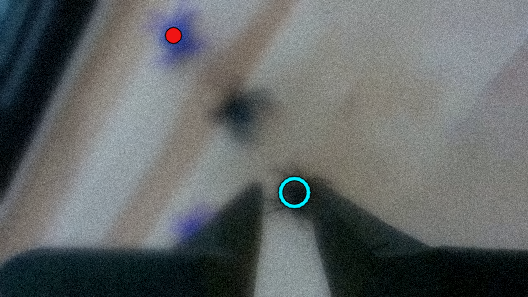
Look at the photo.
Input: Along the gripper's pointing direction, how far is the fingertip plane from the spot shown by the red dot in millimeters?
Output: 50 mm
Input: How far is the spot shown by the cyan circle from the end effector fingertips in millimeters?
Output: 18 mm
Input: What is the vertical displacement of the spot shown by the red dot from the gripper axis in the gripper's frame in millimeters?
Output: 65 mm up
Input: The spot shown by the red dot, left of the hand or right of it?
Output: Left
